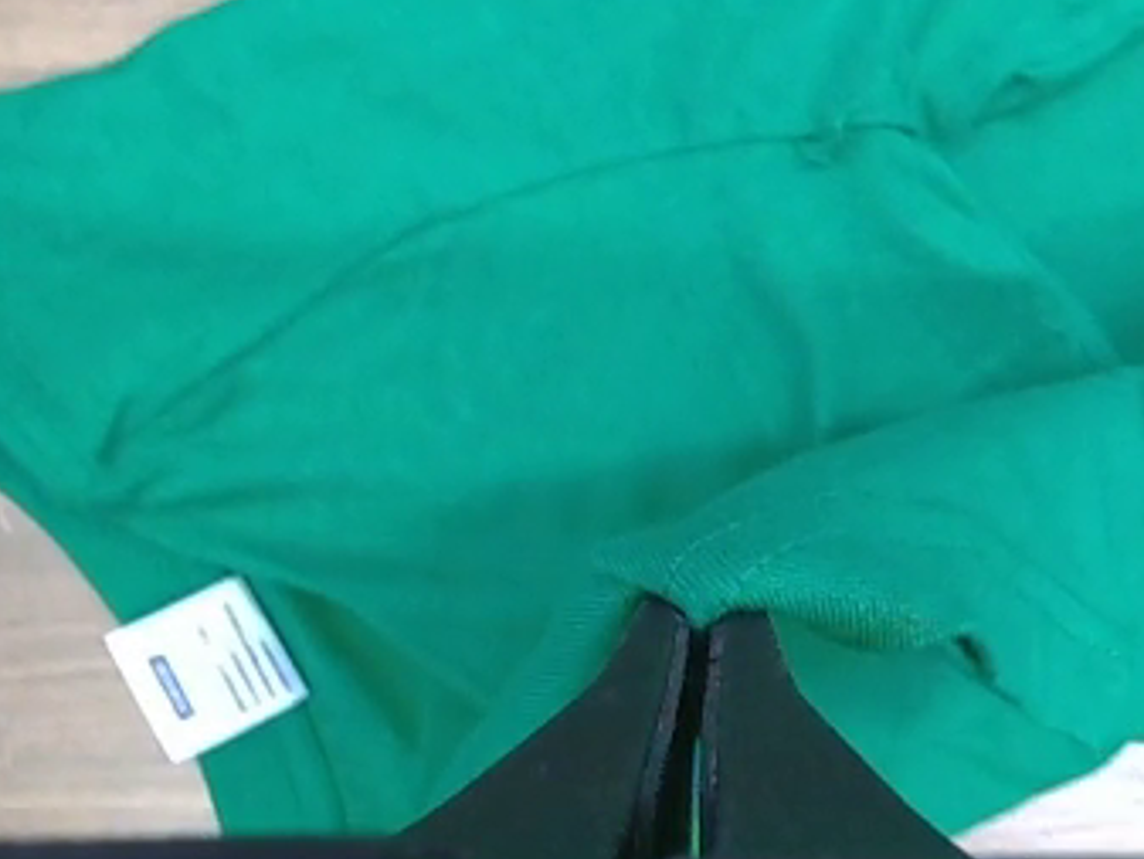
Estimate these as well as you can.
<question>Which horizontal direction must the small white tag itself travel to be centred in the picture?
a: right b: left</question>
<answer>a</answer>
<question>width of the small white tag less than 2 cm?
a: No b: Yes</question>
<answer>a</answer>
